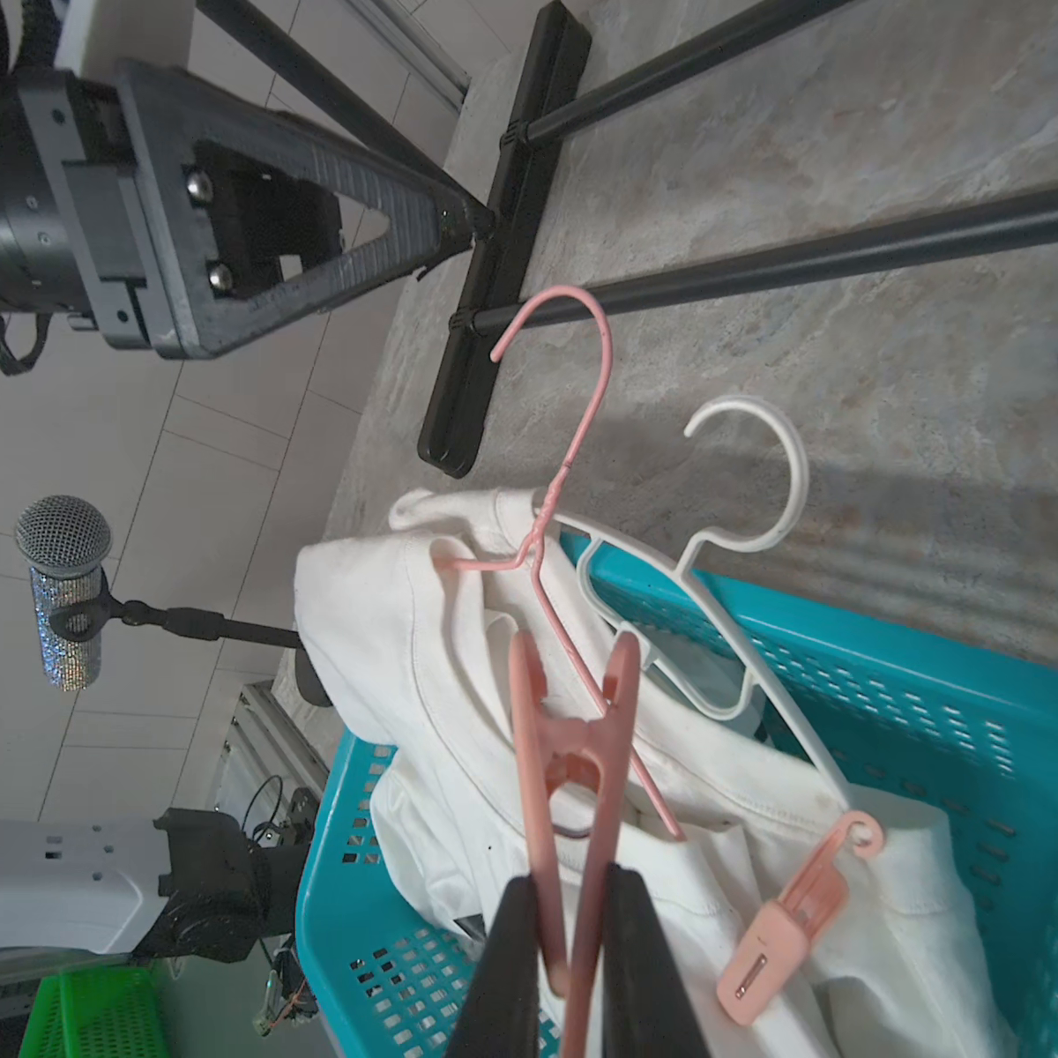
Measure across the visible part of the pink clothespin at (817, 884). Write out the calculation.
Actual span ≈ 8.1 cm
Edge pixels: (727, 1012), (868, 814)
Span in the image = √((868 - 727)² + (1012 - 814)²) = 243 px
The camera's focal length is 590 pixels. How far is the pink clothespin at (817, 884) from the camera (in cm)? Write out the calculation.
Distance = focal length × actual span / span in the image = 590 × 8.1 / 243 = 19.7 cm
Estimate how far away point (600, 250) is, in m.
0.461
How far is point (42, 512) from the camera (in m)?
0.389
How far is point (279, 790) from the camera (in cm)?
61.5
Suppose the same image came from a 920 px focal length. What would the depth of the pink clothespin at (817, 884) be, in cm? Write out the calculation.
Distance = focal length × actual span / span in the image = 920 × 8.1 / 243 = 30.7 cm
